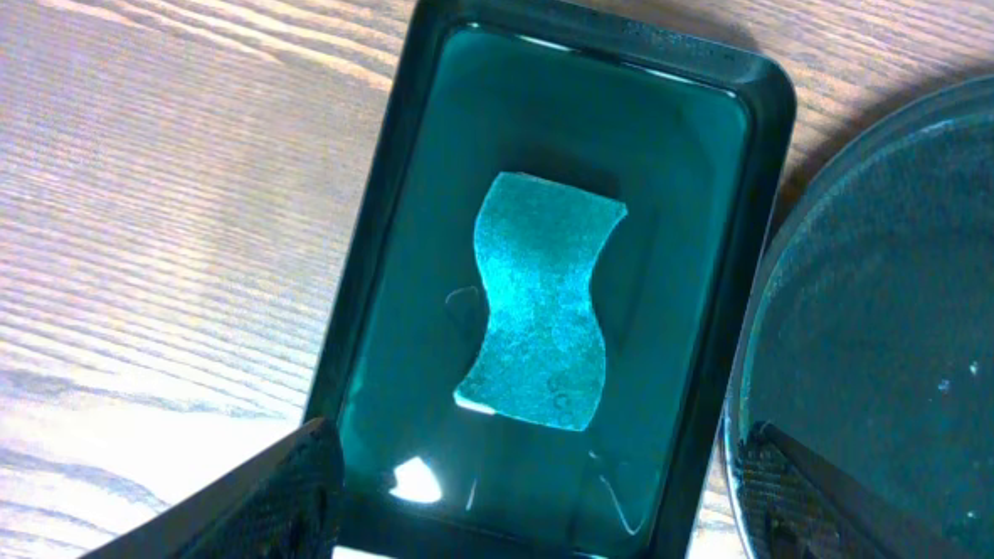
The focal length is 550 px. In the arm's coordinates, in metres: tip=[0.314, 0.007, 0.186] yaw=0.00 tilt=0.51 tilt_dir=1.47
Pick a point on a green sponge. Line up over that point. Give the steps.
Green sponge: pixel (547, 223)
Going straight down, the gripper lands at: (520, 345)
Error right in the image: about 0.013 m
Error up in the image: about 0.059 m
Image right, in the arm's axes = (cos(yaw), sin(yaw)) = (cos(0.00), sin(0.00)) = (1.000, 0.000)
Image up, in the arm's axes = (-sin(yaw), cos(yaw)) = (0.000, 1.000)
Move = error right * image right + error up * image up = 0.013 * (1.000, 0.000) + 0.059 * (0.000, 1.000) = (0.013, 0.059) m
New position = tip + move = (0.314, 0.007) + (0.013, 0.059) = (0.327, 0.066) m
Length of the move = sqrt(0.013^2 + 0.059^2) = 0.060 m
Already lined up (within 0.02 m)? 0.060 >= 0.02, so no
